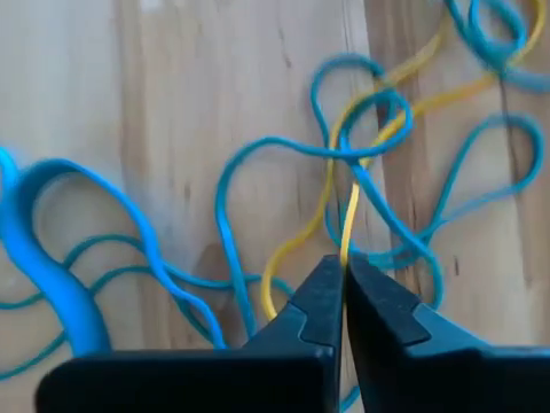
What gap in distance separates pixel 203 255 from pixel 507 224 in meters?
0.109

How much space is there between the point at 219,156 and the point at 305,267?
0.052 meters

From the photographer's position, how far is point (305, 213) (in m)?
0.134

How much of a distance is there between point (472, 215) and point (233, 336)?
0.313ft

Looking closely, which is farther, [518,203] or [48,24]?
[48,24]

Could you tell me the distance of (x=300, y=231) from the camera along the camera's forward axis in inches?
5.28

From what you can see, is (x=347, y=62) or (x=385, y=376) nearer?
(x=385, y=376)

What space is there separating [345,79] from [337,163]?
0.031 m

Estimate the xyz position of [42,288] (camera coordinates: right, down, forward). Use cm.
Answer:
(-7.8, 2.8, 13.3)

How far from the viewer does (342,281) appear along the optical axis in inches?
3.29

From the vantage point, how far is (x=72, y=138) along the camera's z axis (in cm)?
15.3

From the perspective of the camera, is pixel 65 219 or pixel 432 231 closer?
pixel 432 231

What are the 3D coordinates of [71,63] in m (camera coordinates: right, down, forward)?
(-0.080, -0.057, 0.156)

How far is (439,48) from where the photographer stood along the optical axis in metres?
0.128

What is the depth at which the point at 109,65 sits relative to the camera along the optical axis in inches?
6.00

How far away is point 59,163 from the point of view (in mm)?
137

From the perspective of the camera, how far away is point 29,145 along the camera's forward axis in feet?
0.514

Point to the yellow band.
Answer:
(346,235)
